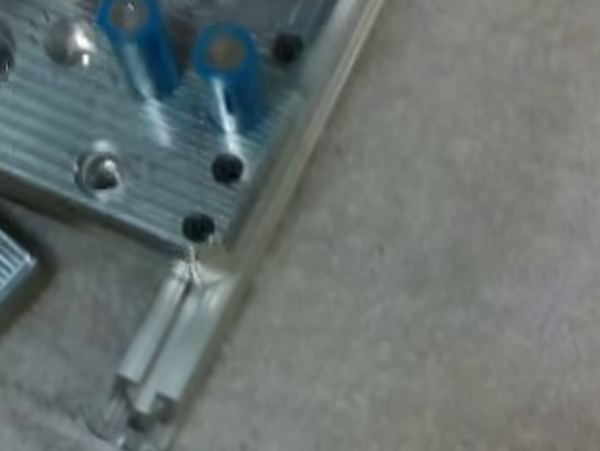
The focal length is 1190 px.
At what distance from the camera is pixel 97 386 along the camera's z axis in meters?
0.421

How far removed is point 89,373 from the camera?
423mm

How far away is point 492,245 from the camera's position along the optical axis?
43.2 centimetres

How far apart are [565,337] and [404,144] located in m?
0.090

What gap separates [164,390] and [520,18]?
190mm

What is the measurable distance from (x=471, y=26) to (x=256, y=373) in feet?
0.495

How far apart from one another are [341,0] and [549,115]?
93 mm

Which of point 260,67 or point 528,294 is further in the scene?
point 528,294

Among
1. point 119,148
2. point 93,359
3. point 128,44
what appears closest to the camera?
point 128,44

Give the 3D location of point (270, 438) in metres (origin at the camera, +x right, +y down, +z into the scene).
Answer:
(-0.010, 0.074, 0.413)

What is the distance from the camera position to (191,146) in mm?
388

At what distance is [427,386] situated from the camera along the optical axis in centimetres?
41.7

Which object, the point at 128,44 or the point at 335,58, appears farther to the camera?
the point at 335,58

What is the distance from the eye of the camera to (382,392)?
0.417m

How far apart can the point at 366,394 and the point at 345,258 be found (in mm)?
50

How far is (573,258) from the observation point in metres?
0.430

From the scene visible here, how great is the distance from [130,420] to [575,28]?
0.215 meters

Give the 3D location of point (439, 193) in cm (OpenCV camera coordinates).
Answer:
(5.0, -1.1, 43.8)

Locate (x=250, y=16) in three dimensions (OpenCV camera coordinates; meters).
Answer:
(-0.016, -0.068, 0.402)

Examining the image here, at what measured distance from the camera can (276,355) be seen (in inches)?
16.61

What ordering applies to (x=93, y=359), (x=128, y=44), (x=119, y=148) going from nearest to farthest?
(x=128, y=44)
(x=119, y=148)
(x=93, y=359)

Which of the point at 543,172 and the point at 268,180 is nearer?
the point at 268,180

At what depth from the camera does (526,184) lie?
43.8 cm
